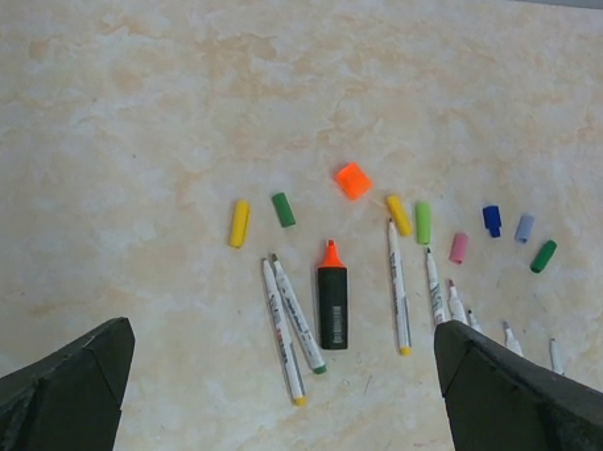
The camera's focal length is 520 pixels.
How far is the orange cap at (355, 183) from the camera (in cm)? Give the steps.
Physical span ≈ 3.2 cm
Endpoints: (343, 167), (363, 194)
Span in the image = √((363 − 343)² + (194 − 167)²) = 34 px
Depth = focal length × physical span / span in the image = 520 × 3.2 / 34 = 48.9 cm
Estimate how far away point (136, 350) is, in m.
0.410
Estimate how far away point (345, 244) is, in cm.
48.9
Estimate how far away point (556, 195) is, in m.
0.591
